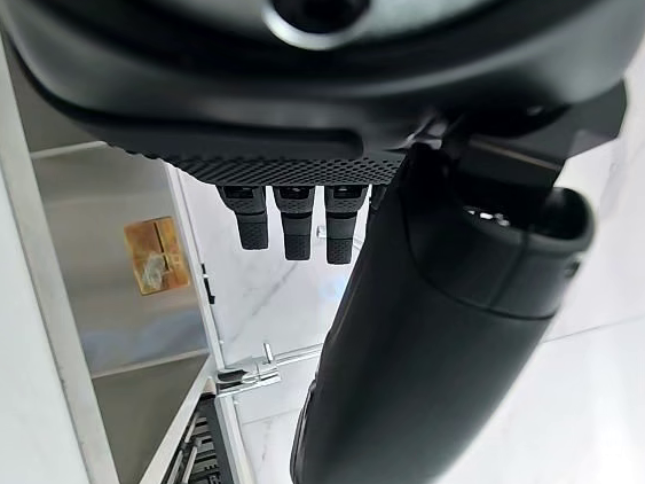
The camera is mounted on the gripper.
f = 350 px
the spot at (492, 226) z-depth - 0.06m.
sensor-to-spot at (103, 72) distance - 0.05m.
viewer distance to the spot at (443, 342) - 0.07m.
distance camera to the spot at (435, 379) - 0.07m.
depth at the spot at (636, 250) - 0.68m.
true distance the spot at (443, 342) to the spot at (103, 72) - 0.07m.
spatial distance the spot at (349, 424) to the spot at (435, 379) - 0.02m.
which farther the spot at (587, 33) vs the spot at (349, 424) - The spot at (349, 424).
